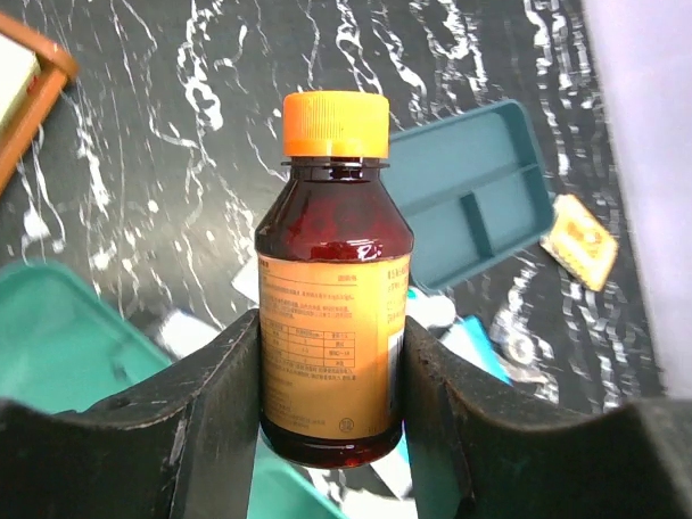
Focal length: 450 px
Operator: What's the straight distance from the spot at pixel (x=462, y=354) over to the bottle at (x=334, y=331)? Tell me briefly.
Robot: 14.2 inches or so.
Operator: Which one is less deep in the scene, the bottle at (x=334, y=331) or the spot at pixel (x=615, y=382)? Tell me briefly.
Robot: The nearer one is the bottle at (x=334, y=331).
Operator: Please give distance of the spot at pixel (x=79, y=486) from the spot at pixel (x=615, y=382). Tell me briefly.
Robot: My estimate is 26.8 inches.
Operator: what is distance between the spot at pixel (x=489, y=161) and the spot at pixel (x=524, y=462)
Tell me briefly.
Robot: ~19.6 inches
